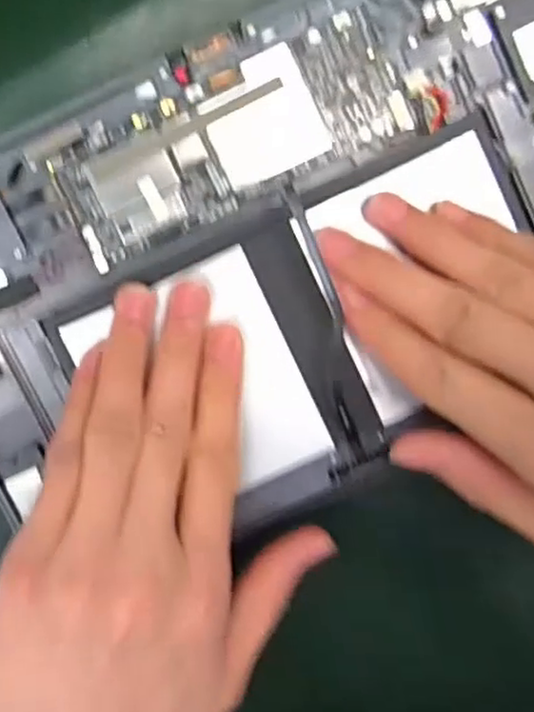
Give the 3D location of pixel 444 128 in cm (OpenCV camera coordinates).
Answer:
(6.2, -8.2, 24.5)

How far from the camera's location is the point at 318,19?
232 mm

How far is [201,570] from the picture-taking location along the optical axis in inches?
8.80

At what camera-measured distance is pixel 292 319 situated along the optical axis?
0.250 meters

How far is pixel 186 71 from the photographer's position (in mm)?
226

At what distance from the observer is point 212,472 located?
0.773ft

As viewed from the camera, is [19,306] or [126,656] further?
[19,306]

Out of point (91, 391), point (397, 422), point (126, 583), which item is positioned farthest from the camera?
point (397, 422)

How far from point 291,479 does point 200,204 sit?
10.7 cm

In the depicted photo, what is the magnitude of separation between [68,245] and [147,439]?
0.243 ft

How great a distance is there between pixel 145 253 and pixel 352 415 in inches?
3.83

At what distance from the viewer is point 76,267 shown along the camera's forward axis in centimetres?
23.7

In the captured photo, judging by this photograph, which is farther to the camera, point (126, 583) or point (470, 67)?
point (470, 67)

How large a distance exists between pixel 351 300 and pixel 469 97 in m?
0.084

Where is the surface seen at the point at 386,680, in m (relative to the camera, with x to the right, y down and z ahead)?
(0.057, 0.158, 0.363)

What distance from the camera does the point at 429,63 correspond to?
0.786 ft

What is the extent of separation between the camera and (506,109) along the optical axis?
0.246 m

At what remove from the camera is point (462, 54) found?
9.46 inches

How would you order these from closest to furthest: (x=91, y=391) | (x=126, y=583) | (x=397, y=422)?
(x=126, y=583) → (x=91, y=391) → (x=397, y=422)

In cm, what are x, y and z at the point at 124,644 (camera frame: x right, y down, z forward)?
(-4.4, 8.6, 20.9)

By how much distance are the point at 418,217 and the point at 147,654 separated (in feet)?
0.547

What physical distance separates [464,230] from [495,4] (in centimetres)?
8.0
